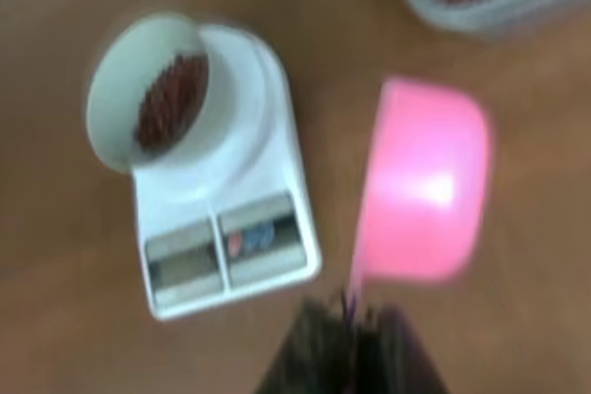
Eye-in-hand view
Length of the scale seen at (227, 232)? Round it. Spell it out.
Twenty-two centimetres.
